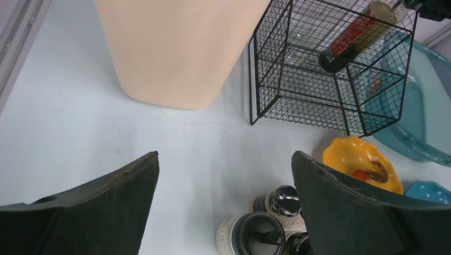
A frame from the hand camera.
Suppose the bottle @ x=364, y=31 is moved to where the black cap @ x=257, y=233 now sits. Which way does it go in the image, left or right?
left
If the image's left-right axis were kept as is, which side of the black cap @ x=257, y=233 would the bottle @ x=364, y=31 be on: right or left?
right
